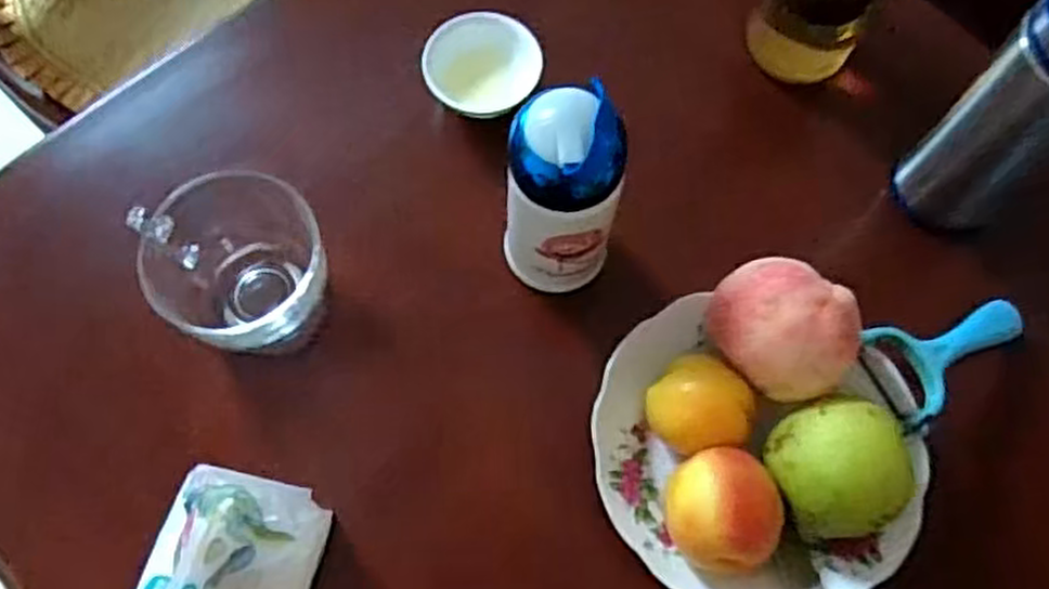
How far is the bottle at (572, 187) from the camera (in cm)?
50.8
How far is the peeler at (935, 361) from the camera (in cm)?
53.4
